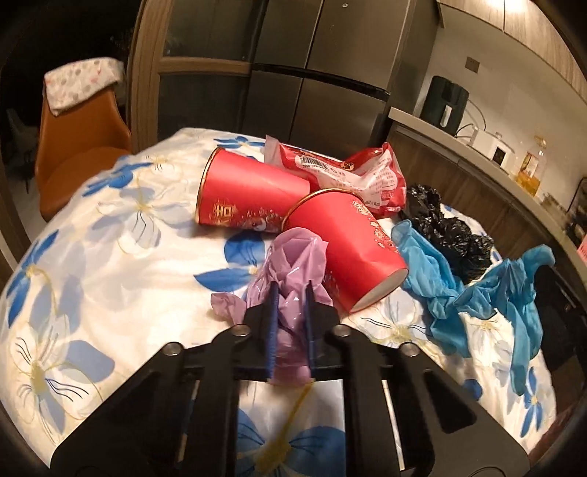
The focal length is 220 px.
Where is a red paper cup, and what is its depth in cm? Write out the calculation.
Position in the image: (241, 192)
Edges: (200, 182), (286, 212)
Span in the image = √((286 - 200)² + (212 - 182)²) = 91 px
Actual span ≈ 6.9 cm
Depth = focal length · actual span / span in the image = 220 · 6.9 / 91 = 16.7 cm
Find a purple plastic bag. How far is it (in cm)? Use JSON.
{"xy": [294, 262], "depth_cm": 12.2}
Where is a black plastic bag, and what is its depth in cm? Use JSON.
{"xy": [465, 250], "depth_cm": 17.9}
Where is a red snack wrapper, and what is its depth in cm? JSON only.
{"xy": [371, 173], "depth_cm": 20.0}
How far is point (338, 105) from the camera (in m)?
0.754
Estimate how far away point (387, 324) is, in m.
0.153
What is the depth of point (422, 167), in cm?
76.4
